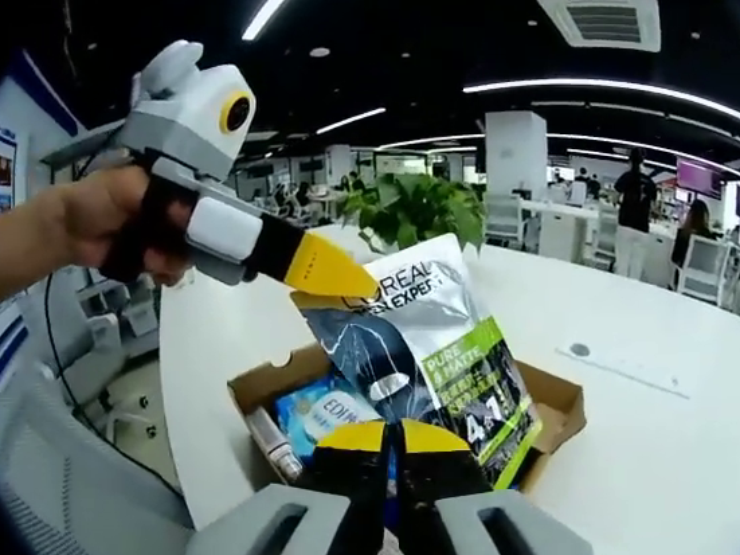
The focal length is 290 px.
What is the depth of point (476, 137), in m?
5.125
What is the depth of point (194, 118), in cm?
10.0
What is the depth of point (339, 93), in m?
3.866
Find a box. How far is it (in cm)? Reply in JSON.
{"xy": [558, 398], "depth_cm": 29.3}
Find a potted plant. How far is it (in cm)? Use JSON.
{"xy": [402, 210], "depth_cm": 61.5}
